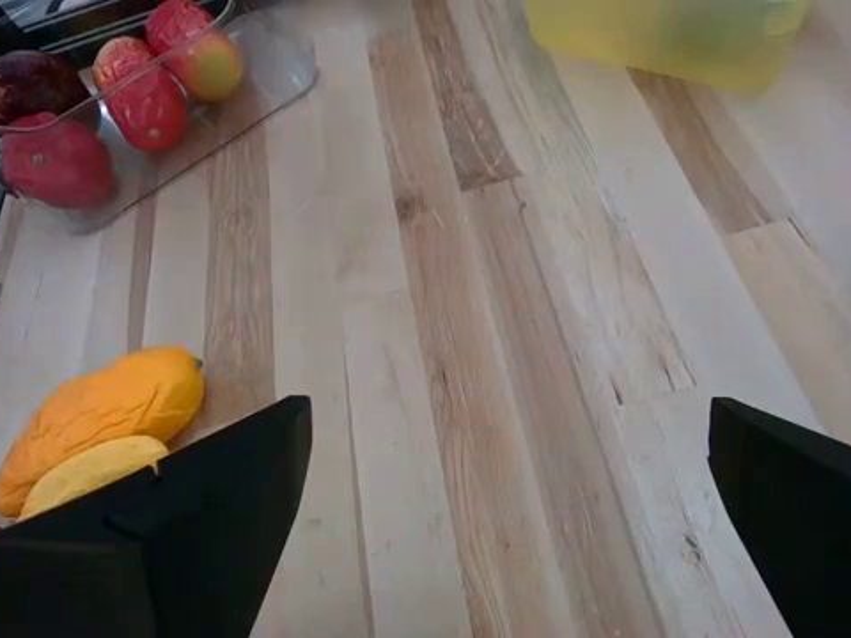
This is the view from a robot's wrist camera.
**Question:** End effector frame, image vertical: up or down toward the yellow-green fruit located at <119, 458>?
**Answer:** Go down.

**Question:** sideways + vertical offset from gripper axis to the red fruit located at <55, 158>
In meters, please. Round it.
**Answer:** Roughly 0.28 metres to the left and 0.02 metres up.

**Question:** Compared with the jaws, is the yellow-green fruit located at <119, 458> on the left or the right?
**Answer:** Left!

